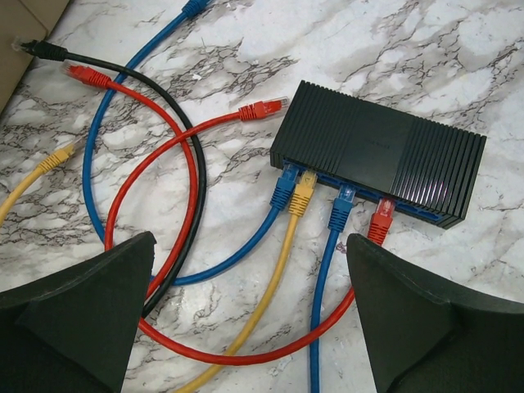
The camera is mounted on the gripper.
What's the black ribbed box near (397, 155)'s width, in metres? It's about 0.067m across.
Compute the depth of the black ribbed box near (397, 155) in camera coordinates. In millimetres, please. I'd say 225mm.
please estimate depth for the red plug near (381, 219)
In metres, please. 0.223m.
